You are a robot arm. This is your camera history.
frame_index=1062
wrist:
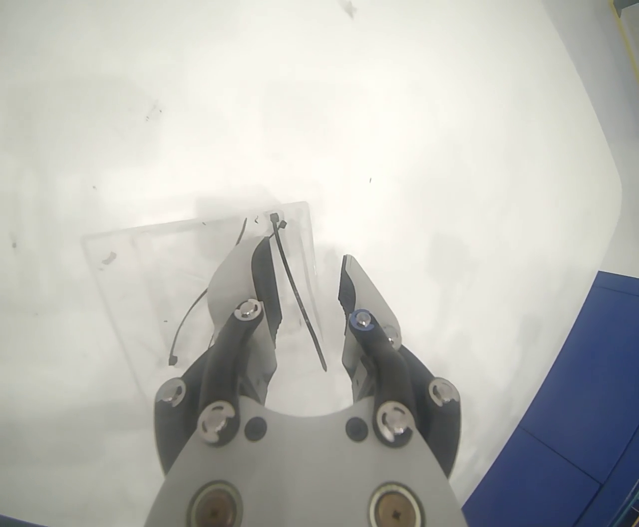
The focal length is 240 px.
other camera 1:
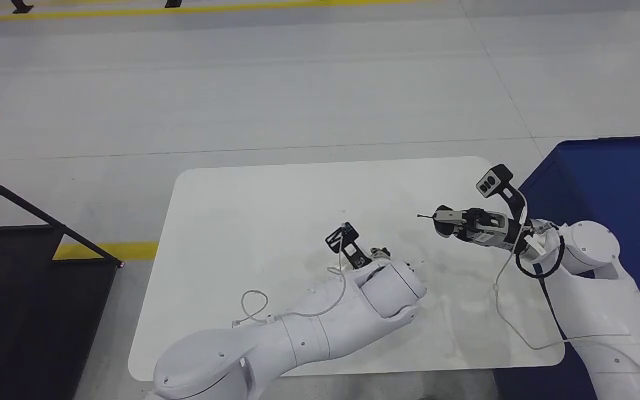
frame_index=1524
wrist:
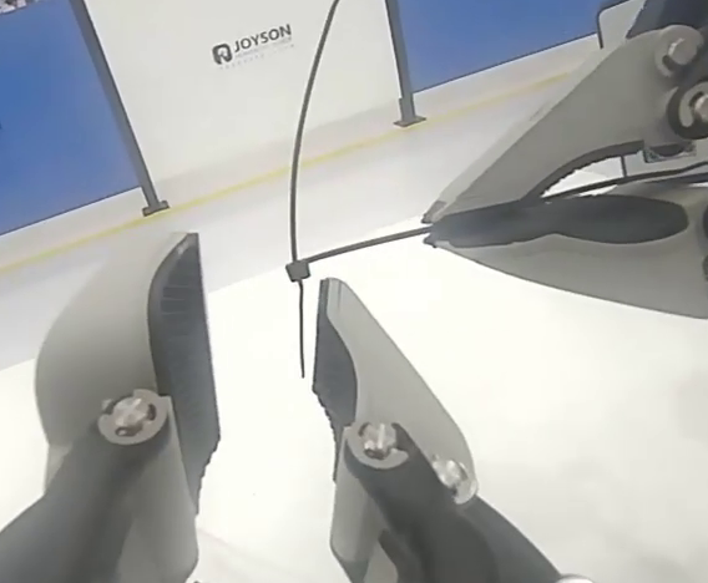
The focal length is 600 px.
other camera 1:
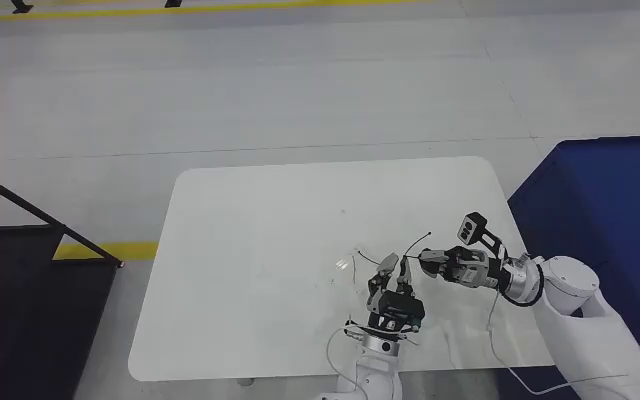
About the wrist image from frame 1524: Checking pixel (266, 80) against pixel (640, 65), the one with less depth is pixel (640, 65).
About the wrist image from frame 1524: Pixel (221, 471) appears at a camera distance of 35.4 centimetres.
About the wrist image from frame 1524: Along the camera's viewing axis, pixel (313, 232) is 246.9 centimetres out.
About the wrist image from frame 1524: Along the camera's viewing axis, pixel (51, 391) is 8.5 centimetres out.
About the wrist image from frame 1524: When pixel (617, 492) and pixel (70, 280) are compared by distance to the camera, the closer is pixel (617, 492).
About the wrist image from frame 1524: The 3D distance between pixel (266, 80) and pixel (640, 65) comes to 321.7 centimetres.
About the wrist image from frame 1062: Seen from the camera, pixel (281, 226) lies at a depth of 15.4 centimetres.
